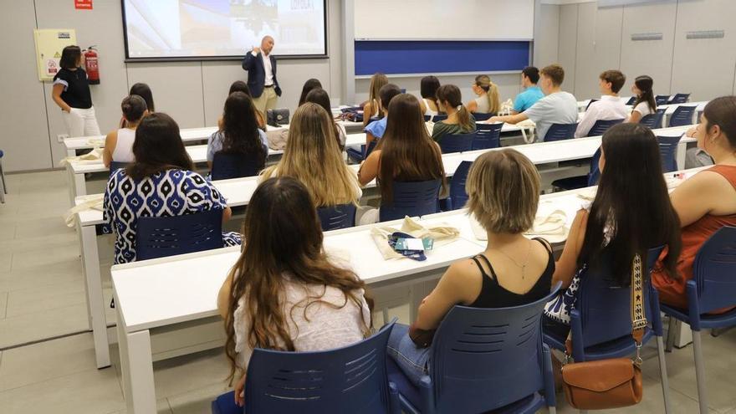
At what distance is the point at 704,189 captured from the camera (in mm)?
2354

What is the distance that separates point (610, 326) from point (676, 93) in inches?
391

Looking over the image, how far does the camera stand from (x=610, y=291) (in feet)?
6.99

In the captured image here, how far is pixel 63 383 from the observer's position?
2967 millimetres

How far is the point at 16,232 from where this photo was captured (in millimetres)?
5473

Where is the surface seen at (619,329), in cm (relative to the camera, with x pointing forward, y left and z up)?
(221, -90, -44)

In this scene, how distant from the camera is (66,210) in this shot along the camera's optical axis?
6211 mm

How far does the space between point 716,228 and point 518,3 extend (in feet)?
33.4

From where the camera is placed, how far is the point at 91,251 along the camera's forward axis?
2.95 meters

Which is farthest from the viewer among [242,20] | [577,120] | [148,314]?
[242,20]

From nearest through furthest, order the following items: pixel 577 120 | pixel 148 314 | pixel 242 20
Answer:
pixel 148 314, pixel 577 120, pixel 242 20

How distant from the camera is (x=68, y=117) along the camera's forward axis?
23.4ft

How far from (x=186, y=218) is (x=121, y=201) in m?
0.32

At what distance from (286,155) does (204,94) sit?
6.35m

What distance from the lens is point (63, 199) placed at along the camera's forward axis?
6.63m

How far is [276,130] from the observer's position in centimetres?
514

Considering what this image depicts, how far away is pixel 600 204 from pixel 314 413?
1.23m

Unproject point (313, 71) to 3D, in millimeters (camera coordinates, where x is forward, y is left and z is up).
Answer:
(9758, 864, 2136)

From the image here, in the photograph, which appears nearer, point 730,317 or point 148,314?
point 148,314

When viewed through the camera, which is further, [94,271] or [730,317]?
[94,271]

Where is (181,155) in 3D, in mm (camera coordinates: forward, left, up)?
(2754, 832, 231)

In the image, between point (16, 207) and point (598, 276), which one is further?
point (16, 207)

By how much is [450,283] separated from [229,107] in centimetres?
257
